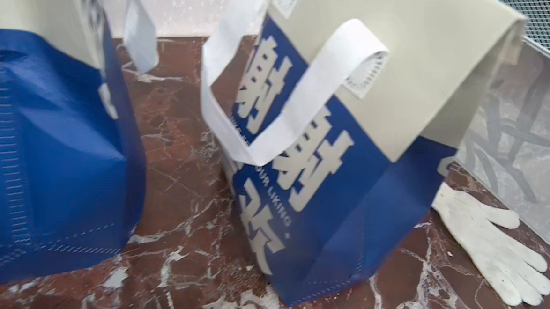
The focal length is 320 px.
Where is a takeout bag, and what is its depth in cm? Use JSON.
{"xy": [384, 44], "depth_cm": 17.3}
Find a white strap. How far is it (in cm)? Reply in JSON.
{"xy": [353, 52], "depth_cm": 17.3}
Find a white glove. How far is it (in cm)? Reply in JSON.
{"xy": [509, 264], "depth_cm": 43.7}
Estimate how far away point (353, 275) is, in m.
0.286
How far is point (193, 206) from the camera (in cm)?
34.5
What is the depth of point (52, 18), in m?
0.149
